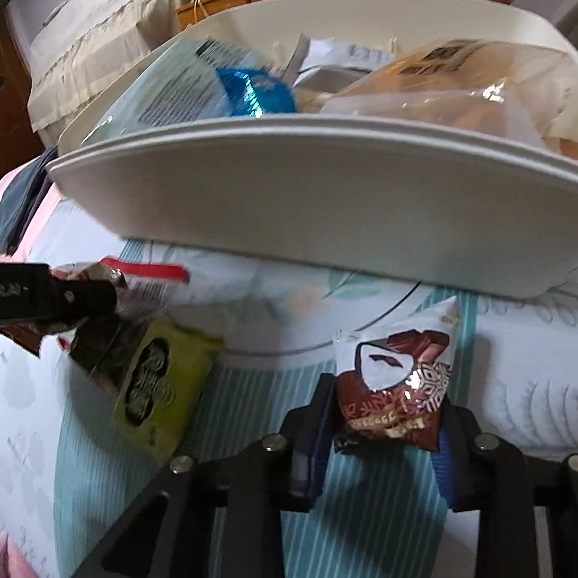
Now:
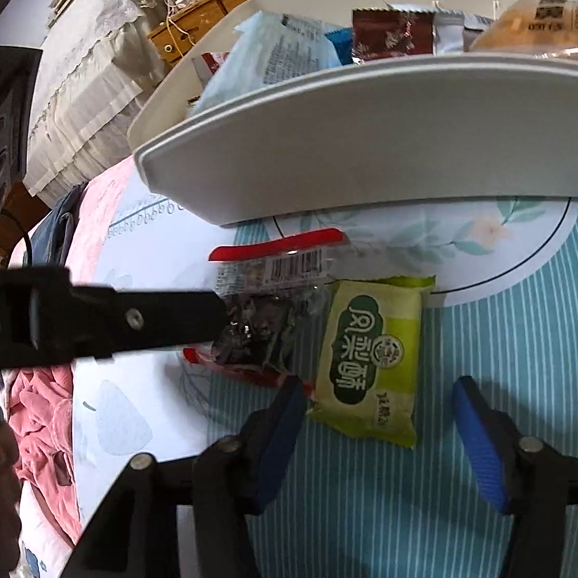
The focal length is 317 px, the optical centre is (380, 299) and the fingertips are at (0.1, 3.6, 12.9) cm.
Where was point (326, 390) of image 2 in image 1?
[121, 407]
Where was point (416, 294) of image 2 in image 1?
[202, 349]
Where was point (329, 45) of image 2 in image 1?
[221, 84]
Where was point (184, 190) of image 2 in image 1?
[85, 202]
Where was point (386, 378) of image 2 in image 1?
[158, 415]
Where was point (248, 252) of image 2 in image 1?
[121, 268]
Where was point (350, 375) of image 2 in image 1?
[136, 402]
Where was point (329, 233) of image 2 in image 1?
[175, 269]
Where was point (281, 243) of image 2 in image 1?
[141, 268]
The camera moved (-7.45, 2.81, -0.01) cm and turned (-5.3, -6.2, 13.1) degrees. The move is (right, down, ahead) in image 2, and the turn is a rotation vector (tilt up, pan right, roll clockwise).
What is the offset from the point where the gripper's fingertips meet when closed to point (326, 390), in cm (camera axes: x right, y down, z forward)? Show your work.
Match in image 1: (121, 407)
Lens distortion: too large to triangulate
Depth ≈ 12.2 cm
Right of the camera ≈ -2.1 cm
Down from the camera ≈ 3.7 cm
Offset = (right, down, depth) - fingertips = (-2.1, 3.7, 12.2) - (0.1, 3.6, 12.9) = (-2.2, 0.1, -0.7) cm
Would closing now pinch that exact spot? maybe
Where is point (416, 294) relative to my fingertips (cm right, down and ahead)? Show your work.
Match in image 1: (202, 349)
Lens distortion: too large to triangulate
Depth ≈ 13.0 cm
Right of the camera = (x - centre x) × depth / focal length = (416 - 380) × 13.0 / 317 = 1.5 cm
Down from the camera = (y - centre y) × depth / focal length = (294 - 299) × 13.0 / 317 = -0.2 cm
Offset = (right, down, depth) - fingertips = (1.5, -0.2, 13.0) - (0.1, 3.6, 12.9) = (1.4, -3.8, 0.1) cm
Would closing now pinch that exact spot? no
